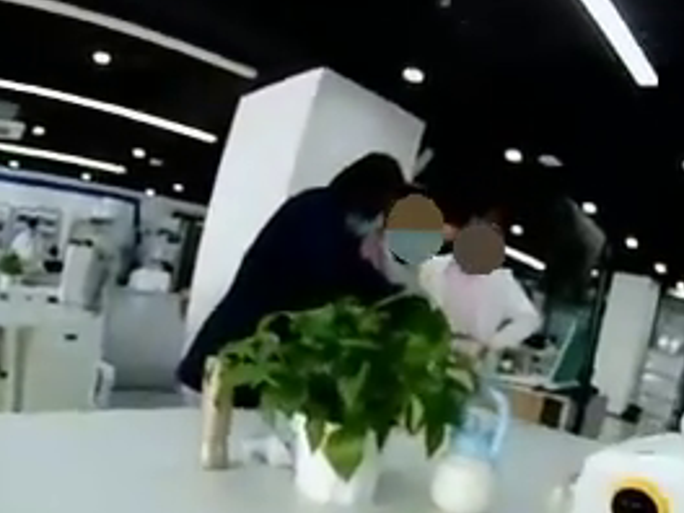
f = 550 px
Query: What's the range from the camera to point column 402, row 130?
Result: About 3.53m
Query: Which is closer: point column 643, row 301, point column 545, row 156?
Result: Point column 545, row 156
Query: Does point column 423, row 470 lie beyond 0.57m of the camera? Answer yes or no.
Result: Yes
Query: Looking at this photo, what's the depth of point column 278, row 133?
Result: About 3.31m
Query: Can you measure point column 545, row 156 to point column 402, row 130?
Result: About 1.16m
Query: Point column 371, row 358 and point column 283, row 138: which one is nearer to the camera?
Result: Point column 371, row 358
Query: How far apart are point column 643, row 301 and point column 278, row 133 in real space, point to point?
Result: About 3.85m
Query: Not the pixel distance, the real one: how far is point column 423, row 470 from point column 371, row 358?
Result: About 0.39m
